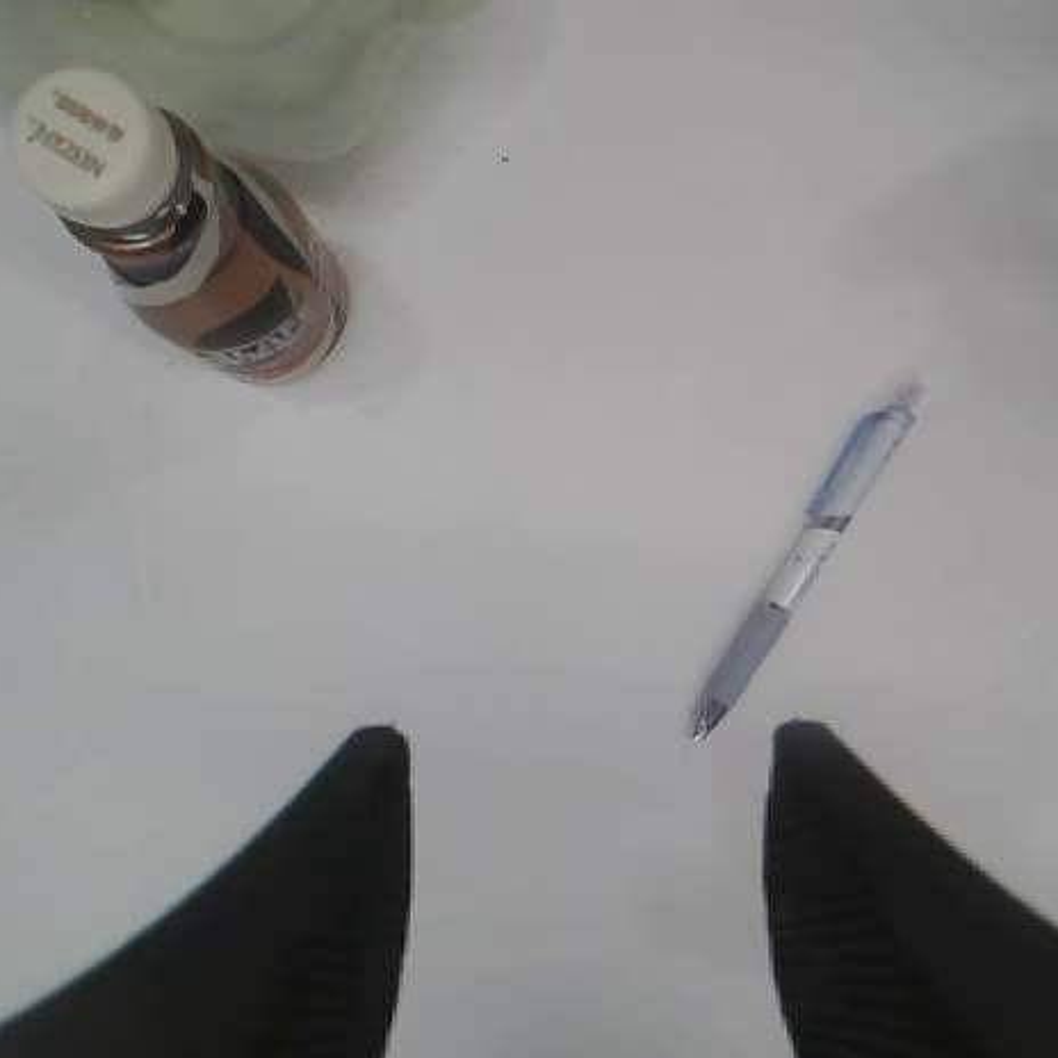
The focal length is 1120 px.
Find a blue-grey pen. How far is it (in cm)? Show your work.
Position in the image: (881, 432)
Opposite edges: (693, 732), (909, 386)
Span in pixels = √((909 − 693)² + (732 − 386)²) = 408 px
True span ≈ 14.7 cm
Distance from the camera = focal length × true span ÷ span in pixels = 1120 × 14.7 ÷ 408 = 40.4 cm
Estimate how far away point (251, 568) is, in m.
0.40
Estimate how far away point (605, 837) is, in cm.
40.0
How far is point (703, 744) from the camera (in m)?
0.40
